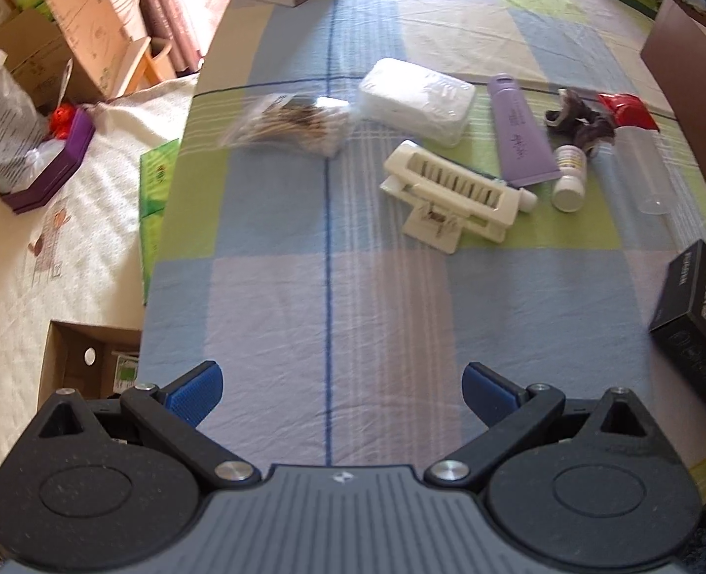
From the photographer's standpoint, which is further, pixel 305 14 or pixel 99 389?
pixel 99 389

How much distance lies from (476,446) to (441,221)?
170 mm

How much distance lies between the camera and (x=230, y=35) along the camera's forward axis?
1.069ft

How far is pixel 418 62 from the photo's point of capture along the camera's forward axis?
29.7 centimetres

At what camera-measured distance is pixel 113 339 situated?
1.396ft

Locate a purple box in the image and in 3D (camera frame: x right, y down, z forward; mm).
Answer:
(52, 167), at (-663, -260, 576)

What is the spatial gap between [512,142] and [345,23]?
0.232 metres

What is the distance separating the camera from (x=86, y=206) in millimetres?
591

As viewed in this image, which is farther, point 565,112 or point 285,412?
point 565,112

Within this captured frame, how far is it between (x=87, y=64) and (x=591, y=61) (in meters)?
1.112

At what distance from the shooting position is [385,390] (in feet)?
0.650

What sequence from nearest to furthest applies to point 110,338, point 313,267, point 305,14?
point 313,267 < point 305,14 < point 110,338

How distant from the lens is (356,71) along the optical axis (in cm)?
29.4

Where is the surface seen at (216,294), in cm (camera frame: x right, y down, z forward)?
(-8.6, 0.5, 22.1)

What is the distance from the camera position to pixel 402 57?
0.300 meters

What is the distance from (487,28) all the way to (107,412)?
467 millimetres

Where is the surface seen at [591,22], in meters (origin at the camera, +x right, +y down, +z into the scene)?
(0.358, -0.385, 0.348)

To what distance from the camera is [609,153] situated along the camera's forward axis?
261 millimetres
